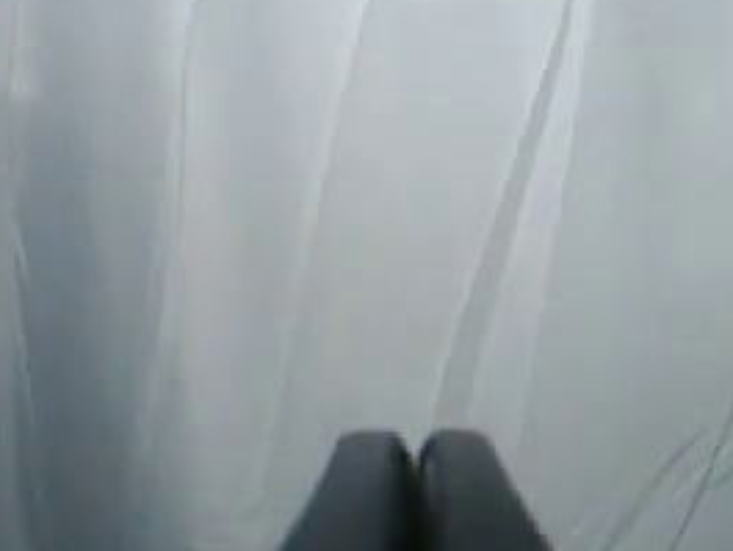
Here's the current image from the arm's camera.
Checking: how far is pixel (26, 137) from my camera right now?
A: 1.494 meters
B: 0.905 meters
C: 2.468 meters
B: 0.905 meters
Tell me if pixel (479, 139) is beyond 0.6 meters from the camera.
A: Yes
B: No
A: Yes
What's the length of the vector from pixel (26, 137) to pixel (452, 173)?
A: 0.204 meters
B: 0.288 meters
B: 0.288 meters
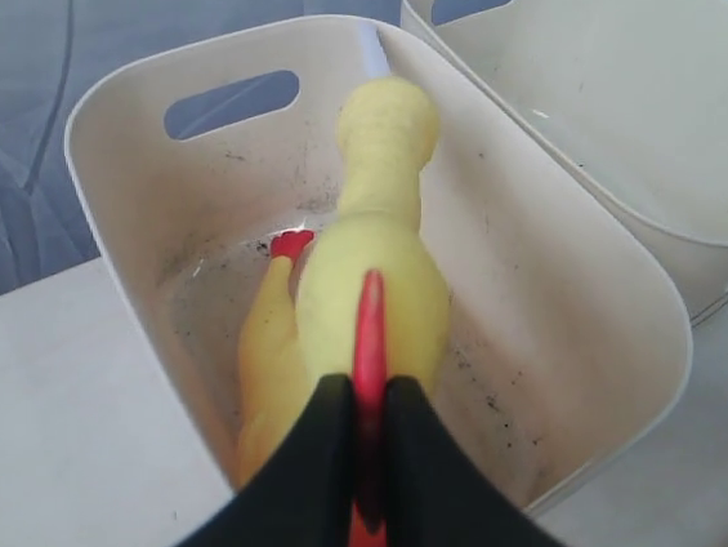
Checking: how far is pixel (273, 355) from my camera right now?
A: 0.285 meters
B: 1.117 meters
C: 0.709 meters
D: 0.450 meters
A: 0.285 meters
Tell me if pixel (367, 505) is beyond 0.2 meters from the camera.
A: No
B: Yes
A: No
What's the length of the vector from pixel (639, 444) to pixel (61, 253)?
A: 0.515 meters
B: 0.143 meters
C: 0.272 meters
A: 0.515 meters
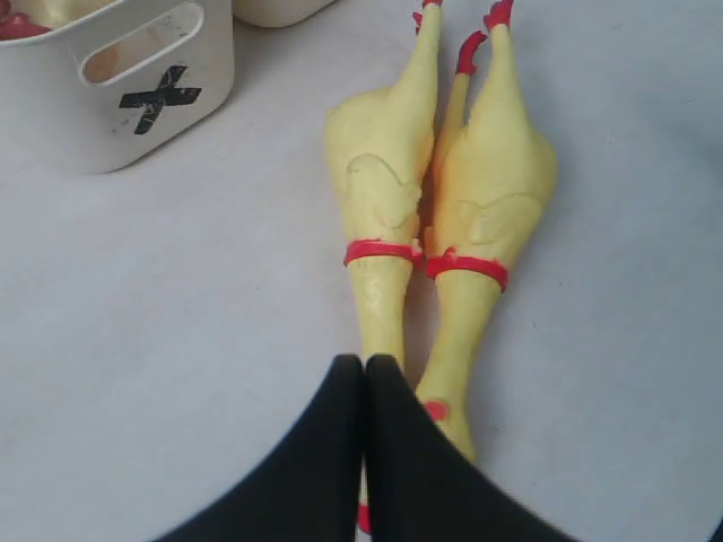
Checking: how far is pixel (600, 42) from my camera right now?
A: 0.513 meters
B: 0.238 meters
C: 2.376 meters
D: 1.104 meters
A: 0.513 meters
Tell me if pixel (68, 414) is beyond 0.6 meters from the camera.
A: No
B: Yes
A: No
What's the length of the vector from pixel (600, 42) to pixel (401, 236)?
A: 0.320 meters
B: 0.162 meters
A: 0.320 meters
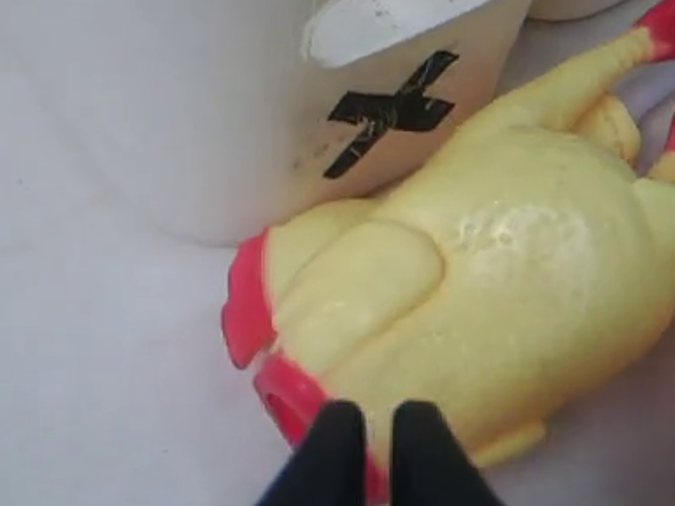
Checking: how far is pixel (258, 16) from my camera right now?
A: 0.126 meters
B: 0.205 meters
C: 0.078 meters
B: 0.205 meters
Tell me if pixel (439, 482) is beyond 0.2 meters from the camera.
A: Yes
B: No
B: No
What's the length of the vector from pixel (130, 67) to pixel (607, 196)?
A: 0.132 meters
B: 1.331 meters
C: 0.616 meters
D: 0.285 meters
A: 0.132 meters
